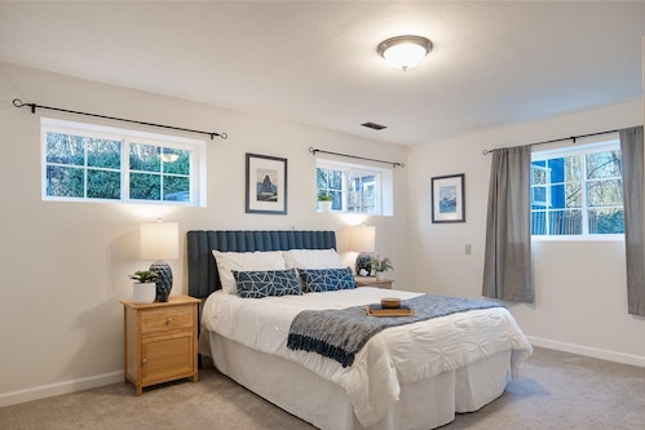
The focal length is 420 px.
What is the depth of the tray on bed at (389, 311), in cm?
271.1
